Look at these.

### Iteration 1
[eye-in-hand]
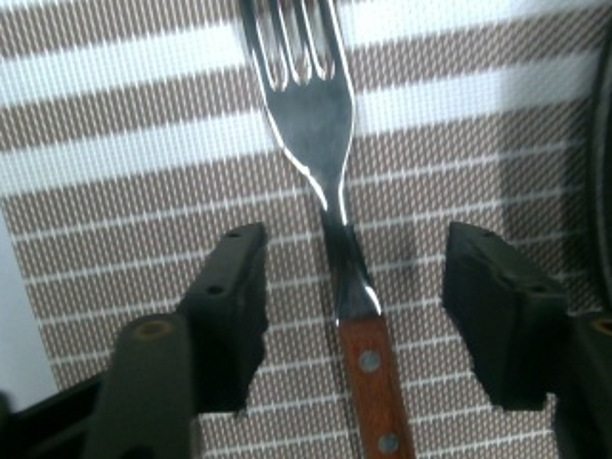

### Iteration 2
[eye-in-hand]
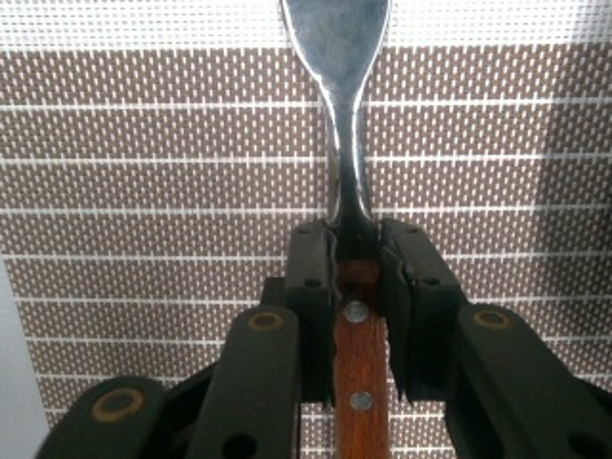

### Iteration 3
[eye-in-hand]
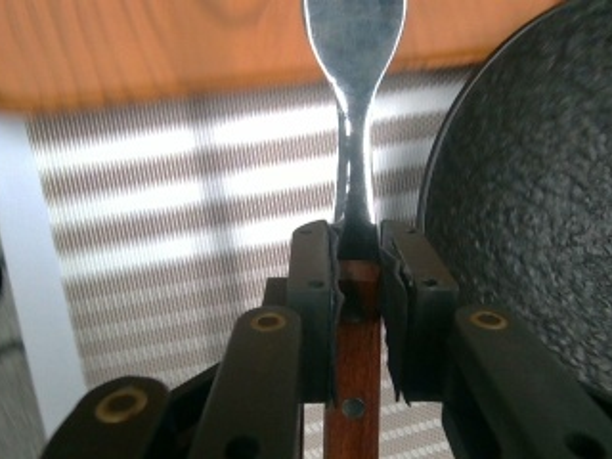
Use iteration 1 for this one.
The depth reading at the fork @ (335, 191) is 0.114 m.
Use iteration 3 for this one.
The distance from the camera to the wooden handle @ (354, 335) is 0.095 m.
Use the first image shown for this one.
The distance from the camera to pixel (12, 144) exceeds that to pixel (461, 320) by 0.024 m.
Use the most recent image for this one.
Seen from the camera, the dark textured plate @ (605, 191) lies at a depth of 0.191 m.
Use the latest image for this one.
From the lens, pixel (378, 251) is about 0.101 m away.
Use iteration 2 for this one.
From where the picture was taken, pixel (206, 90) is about 0.096 m away.
